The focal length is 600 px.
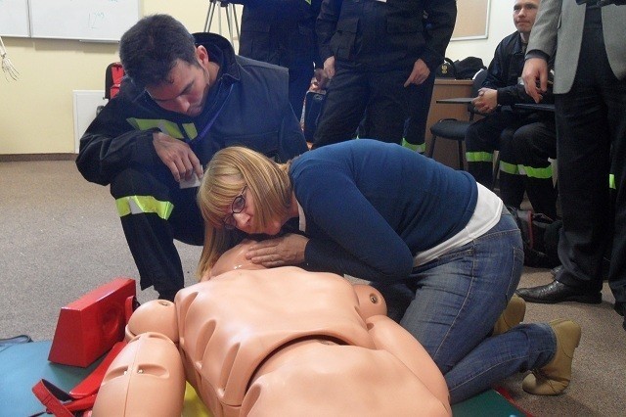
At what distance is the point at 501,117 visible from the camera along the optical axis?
326 cm

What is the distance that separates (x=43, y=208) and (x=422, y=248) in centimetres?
270

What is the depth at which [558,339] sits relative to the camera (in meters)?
1.52

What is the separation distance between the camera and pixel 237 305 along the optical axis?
0.98 metres

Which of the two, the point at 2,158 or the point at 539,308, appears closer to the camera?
the point at 539,308

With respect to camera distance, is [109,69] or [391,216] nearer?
[391,216]

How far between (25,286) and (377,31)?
5.47ft

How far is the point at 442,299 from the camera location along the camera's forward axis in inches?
56.6

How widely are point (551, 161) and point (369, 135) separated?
114cm

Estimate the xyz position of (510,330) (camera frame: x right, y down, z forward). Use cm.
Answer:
(50, 31, 152)

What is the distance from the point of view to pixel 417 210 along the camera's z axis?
4.76ft

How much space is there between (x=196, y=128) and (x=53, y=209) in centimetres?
203

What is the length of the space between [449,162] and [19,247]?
2.86 m

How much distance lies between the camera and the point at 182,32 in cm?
159

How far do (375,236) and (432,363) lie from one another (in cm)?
35

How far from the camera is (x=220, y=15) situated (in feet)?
15.1

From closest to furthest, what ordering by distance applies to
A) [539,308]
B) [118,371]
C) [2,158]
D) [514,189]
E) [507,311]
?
1. [118,371]
2. [507,311]
3. [539,308]
4. [514,189]
5. [2,158]

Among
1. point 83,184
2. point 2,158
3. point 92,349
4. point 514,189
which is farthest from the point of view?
point 2,158

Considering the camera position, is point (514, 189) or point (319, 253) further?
point (514, 189)

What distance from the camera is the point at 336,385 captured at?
2.51 ft

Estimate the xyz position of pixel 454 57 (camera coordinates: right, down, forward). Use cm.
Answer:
(115, -123, 493)

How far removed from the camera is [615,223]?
194 cm

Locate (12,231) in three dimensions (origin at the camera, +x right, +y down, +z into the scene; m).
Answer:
(-1.49, 0.11, 3.00)
